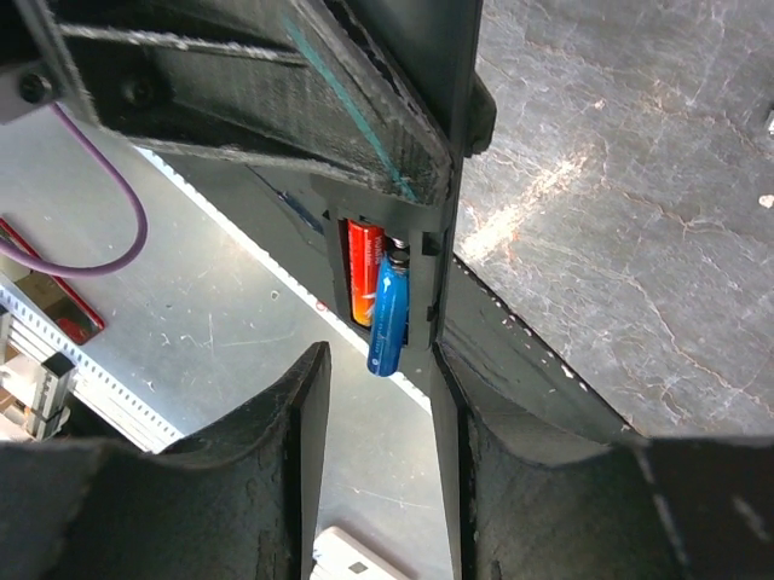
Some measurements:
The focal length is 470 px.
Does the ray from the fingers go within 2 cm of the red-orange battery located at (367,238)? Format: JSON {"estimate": false}
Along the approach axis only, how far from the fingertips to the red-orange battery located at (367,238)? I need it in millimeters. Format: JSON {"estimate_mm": 10}
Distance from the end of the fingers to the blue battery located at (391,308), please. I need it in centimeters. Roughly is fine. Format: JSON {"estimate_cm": 2}
